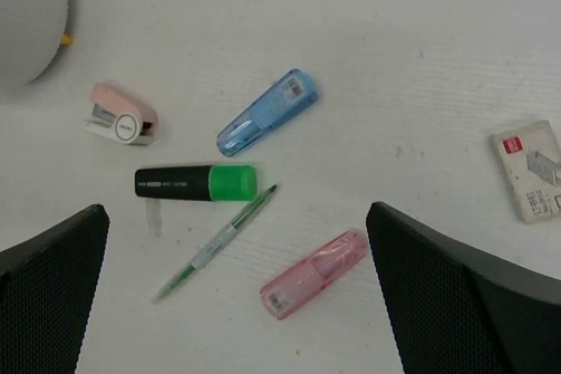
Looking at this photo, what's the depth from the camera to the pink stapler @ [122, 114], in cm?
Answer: 34.9 centimetres
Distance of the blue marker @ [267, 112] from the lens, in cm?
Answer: 31.4 centimetres
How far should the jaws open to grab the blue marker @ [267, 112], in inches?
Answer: 1.0 inches
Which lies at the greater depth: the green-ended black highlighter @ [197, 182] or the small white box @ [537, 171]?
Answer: The green-ended black highlighter
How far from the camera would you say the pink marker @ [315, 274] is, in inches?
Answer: 11.8 inches
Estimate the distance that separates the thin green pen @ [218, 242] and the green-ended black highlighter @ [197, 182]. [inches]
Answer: 1.9 inches
